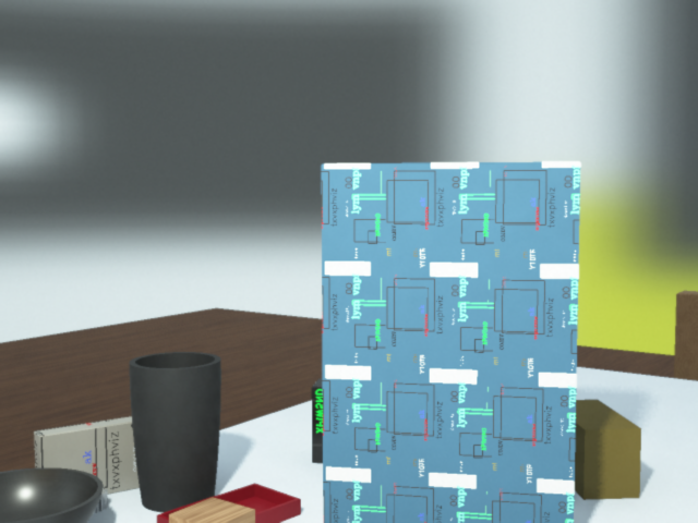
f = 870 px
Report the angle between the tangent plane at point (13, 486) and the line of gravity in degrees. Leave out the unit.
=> 24
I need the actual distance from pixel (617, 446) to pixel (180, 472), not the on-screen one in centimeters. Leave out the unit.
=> 28
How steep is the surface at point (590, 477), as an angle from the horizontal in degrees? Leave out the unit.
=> 90
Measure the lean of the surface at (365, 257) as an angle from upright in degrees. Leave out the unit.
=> 0
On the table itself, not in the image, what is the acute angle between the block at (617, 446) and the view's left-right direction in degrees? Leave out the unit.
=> 86
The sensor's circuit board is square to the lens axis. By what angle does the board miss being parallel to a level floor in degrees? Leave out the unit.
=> 85
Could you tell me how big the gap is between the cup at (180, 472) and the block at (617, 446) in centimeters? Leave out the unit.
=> 24
